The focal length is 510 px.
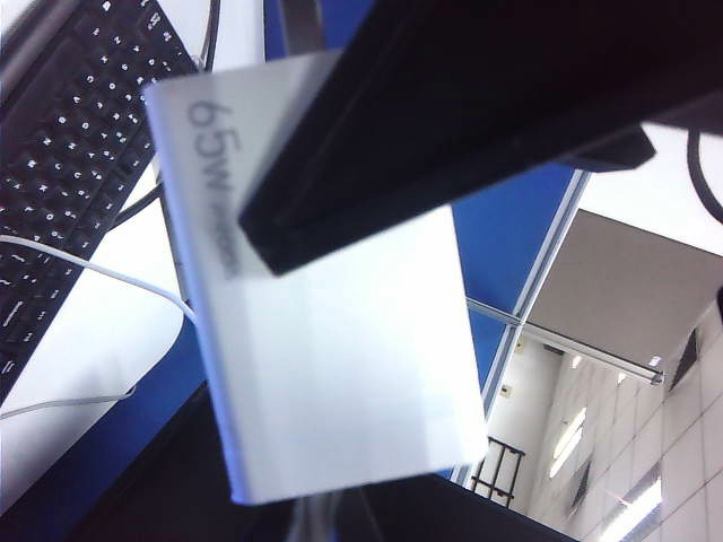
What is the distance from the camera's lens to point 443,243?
0.268 ft

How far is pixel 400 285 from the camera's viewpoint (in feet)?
0.264

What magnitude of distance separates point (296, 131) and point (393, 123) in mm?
14

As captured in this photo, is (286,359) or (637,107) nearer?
(637,107)

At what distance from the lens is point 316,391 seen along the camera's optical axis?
0.080 m

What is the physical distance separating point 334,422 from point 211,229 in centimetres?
3.5

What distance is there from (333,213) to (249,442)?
0.127 ft

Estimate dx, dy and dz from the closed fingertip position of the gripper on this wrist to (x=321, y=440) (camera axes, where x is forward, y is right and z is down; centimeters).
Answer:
(-1.5, 0.2, -1.0)

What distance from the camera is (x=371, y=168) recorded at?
0.067m

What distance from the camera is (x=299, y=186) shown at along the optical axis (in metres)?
0.070

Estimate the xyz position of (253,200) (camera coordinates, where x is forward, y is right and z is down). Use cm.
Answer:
(7.3, -1.6, -1.0)

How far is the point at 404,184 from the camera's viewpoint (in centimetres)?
6.6

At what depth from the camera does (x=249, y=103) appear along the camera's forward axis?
0.248ft

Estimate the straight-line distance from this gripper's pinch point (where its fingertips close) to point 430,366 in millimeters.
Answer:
31

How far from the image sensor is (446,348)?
0.274ft

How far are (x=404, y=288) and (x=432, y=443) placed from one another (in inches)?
1.05

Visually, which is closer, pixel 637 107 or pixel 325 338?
pixel 637 107

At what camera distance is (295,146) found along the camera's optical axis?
0.225ft

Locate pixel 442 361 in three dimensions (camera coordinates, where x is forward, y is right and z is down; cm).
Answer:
(8.4, 1.2, 1.5)

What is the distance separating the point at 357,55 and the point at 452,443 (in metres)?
0.062

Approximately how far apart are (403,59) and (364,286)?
0.108ft

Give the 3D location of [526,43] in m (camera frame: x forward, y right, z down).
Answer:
(0.060, 0.019, -0.026)

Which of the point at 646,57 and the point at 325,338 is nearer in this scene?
the point at 646,57
